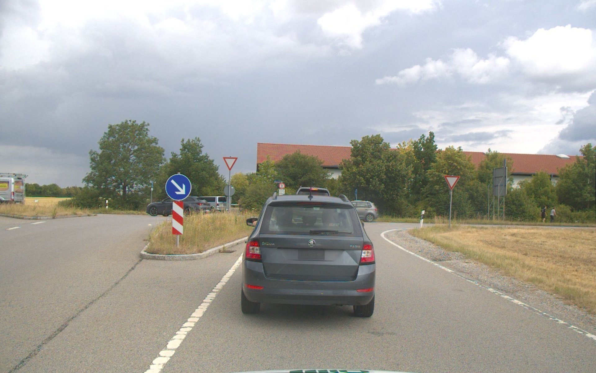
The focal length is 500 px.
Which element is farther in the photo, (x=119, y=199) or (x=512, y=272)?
(x=119, y=199)

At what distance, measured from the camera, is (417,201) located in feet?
189

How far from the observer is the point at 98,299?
6883 mm

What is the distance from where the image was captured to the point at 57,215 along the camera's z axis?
953 inches

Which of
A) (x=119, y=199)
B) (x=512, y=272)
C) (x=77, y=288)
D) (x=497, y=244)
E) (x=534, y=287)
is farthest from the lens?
(x=119, y=199)

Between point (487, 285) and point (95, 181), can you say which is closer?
point (487, 285)

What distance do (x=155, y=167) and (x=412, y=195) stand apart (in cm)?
2830

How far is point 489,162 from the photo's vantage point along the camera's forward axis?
59347 millimetres

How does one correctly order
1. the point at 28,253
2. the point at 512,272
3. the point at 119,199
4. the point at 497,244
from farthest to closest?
1. the point at 119,199
2. the point at 497,244
3. the point at 28,253
4. the point at 512,272

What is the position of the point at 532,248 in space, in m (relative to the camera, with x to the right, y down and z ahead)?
(8.16, 2.19, 17.85)

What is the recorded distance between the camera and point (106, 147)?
46838mm

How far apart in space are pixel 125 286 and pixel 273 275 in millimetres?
3371

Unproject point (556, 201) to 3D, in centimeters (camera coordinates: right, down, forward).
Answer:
(2747, 182, 5422)

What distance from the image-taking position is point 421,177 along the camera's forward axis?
56.9 m

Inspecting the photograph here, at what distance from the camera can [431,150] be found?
5781cm

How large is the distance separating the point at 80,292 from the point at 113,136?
4380 centimetres

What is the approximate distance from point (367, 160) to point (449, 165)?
28.9 ft

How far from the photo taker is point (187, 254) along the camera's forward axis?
1114cm

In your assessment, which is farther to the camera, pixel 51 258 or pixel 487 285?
pixel 51 258

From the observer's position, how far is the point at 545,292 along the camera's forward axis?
8506 millimetres

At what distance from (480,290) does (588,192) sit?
52.4 meters

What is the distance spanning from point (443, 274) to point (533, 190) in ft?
165

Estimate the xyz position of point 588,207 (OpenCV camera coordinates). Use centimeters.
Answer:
(3063, 243, 5373)
